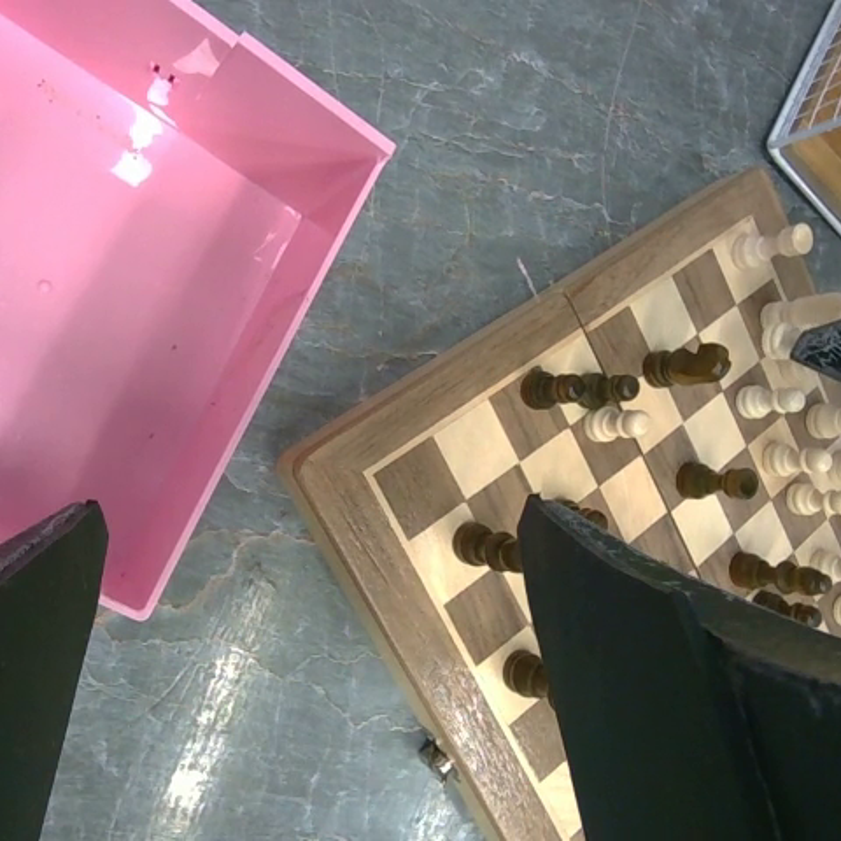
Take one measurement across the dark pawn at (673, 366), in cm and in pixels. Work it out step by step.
Actual size ≈ 3.7 cm
Edge pixels: (643, 370), (730, 360)
Size in pixels = sqrt((730 - 643)^2 + (370 - 360)^2) = 88 px
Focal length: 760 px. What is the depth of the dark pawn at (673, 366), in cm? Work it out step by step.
Depth = focal length * actual size / size in pixels = 760 * 3.7 / 88 = 32.0 cm
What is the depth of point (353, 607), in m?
0.309
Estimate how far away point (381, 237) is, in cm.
32.4
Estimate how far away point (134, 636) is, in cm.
28.4
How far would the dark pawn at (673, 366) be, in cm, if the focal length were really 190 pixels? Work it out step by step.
Depth = focal length * actual size / size in pixels = 190 * 3.7 / 88 = 8.0 cm
